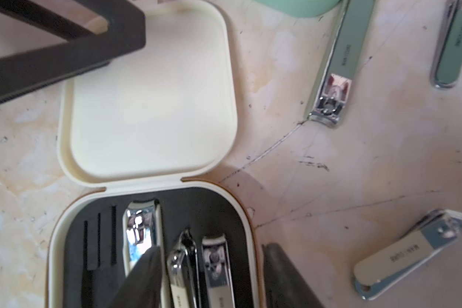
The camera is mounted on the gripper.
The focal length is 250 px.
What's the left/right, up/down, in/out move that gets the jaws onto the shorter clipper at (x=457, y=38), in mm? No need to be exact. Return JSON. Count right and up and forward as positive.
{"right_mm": 138, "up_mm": 67, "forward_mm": 82}
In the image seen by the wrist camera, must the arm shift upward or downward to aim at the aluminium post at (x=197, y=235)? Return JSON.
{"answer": null}
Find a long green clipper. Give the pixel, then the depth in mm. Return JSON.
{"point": [340, 61], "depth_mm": 138}
